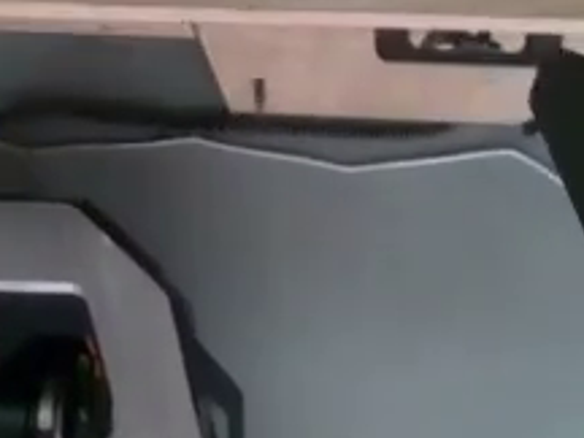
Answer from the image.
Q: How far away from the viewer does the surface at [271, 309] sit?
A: 117.9 centimeters
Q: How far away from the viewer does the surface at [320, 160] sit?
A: 118.4 centimeters
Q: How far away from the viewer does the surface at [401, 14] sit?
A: 44.1 centimeters
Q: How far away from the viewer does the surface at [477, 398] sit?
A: 119.1 centimeters
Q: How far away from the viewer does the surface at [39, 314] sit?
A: 94.7 centimeters
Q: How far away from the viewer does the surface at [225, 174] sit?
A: 117.9 centimeters
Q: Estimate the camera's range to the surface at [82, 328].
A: 94.7 centimeters
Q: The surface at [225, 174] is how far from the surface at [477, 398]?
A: 42.0 centimeters
